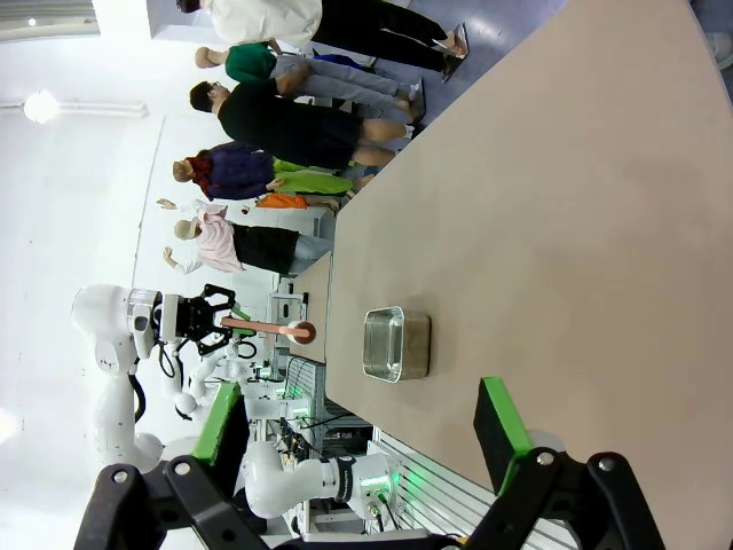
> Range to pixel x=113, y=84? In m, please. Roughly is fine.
3.91 m
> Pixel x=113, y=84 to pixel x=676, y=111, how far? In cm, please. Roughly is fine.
538 cm
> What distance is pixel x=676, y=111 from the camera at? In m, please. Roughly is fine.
0.28 m
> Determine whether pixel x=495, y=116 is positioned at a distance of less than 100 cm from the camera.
yes
